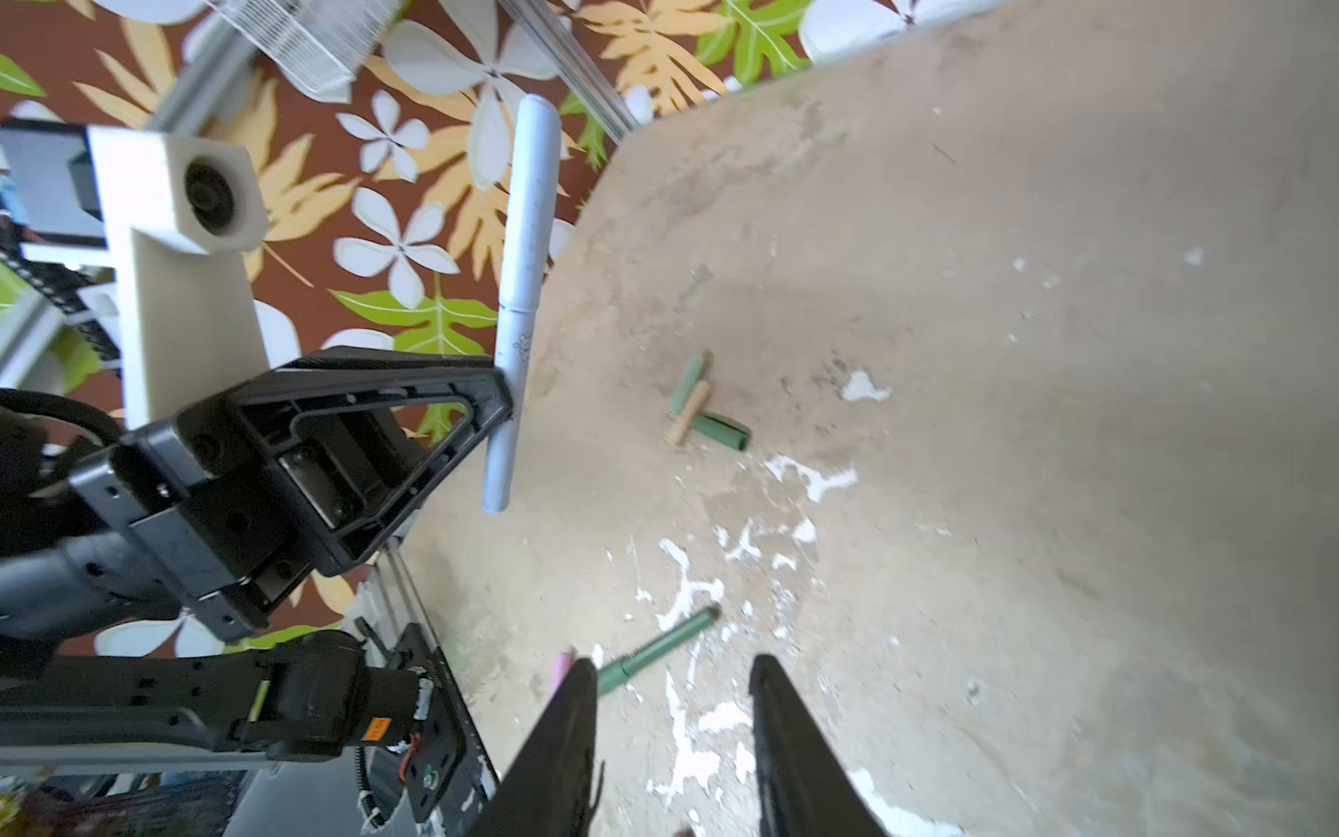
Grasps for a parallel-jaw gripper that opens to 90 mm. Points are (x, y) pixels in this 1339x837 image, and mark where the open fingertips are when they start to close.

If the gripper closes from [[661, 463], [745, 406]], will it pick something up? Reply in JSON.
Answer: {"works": true}

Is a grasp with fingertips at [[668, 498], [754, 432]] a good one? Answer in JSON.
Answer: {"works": false, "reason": "off_balance"}

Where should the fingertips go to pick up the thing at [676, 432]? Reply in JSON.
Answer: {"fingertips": [[665, 453], [717, 405]]}

